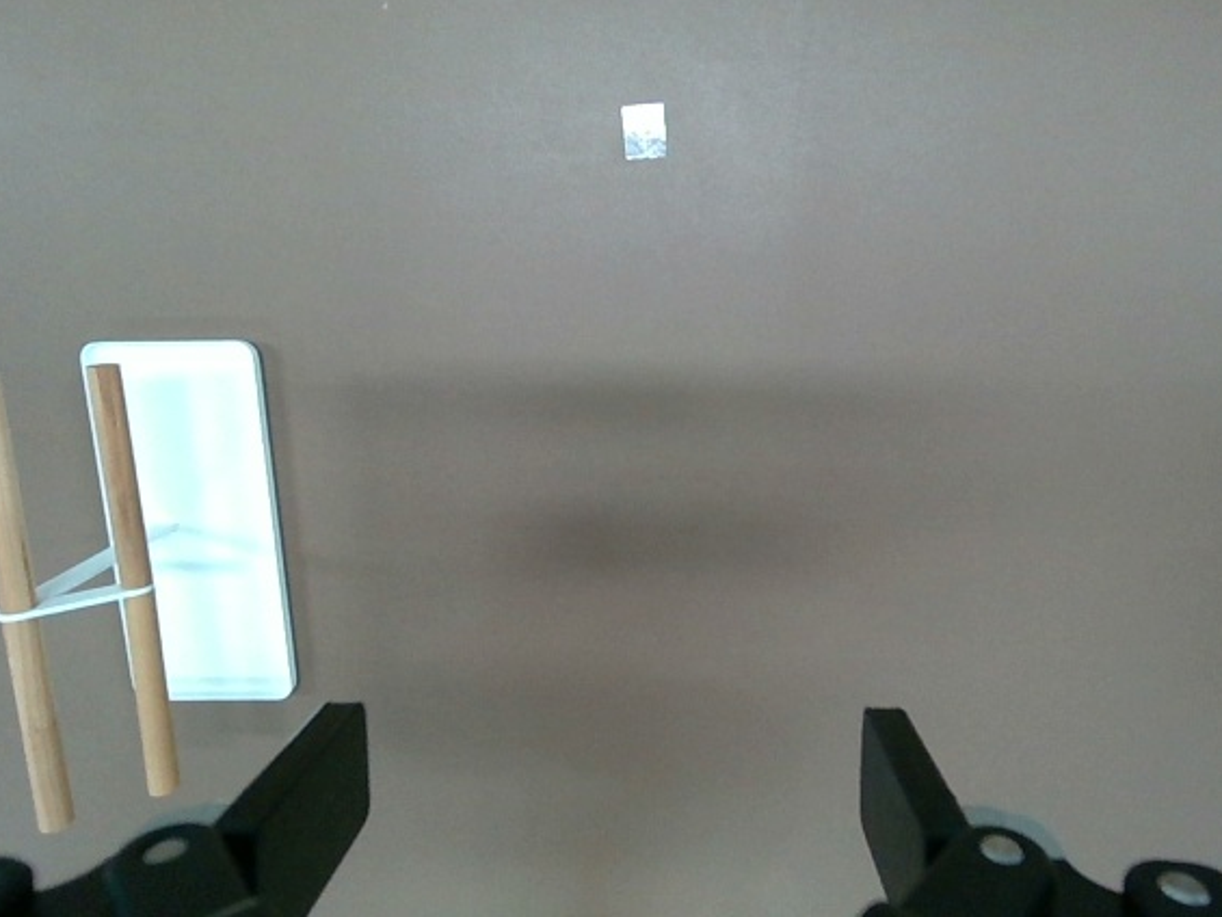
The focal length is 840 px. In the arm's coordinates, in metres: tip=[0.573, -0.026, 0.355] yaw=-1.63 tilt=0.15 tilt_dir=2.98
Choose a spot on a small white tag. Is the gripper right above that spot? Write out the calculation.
Small white tag: at (645, 130)
Going straight down, the gripper lands at: (662, 372)
Offset right in the picture ≈ -0.006 m
Offset up in the picture ≈ 0.142 m
Picture right, in the arm's axes = (cos(yaw), sin(yaw)) = (cos(-1.63), sin(-1.63)) = (-0.059, -0.998)
Picture up, in the arm's axes = (-sin(yaw), cos(yaw)) = (0.998, -0.059)
Move = offset right × picture right + offset up × picture up = -0.006 × (-0.059, -0.998) + 0.142 × (0.998, -0.059) = (0.142, -0.002) m
Target = tip + move = (0.573, -0.026) + (0.142, -0.002) = (0.715, -0.028) m
Distance to move = √(0.142² + (-0.002)²) = 0.142 m
Lined up (within 0.02 m)? 0.142 ≥ 0.02, so no
